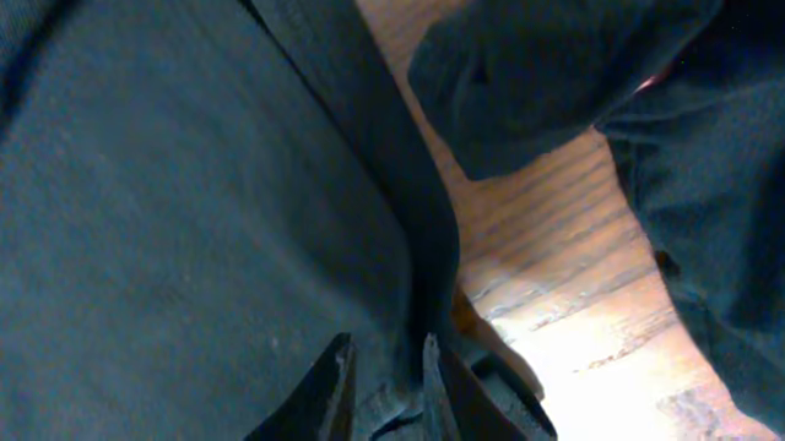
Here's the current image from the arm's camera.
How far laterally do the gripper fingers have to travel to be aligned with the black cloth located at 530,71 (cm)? right by 2.7 centimeters
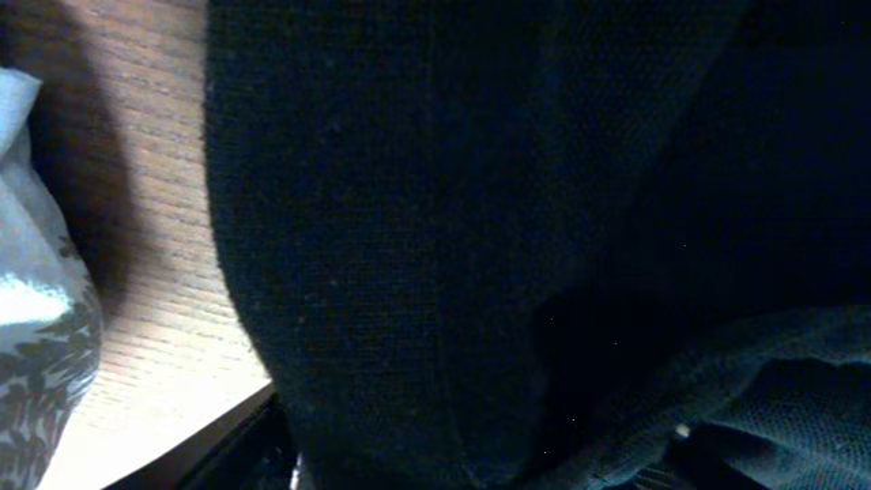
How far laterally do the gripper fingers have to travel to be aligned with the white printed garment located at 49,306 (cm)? left by 5.8 centimeters
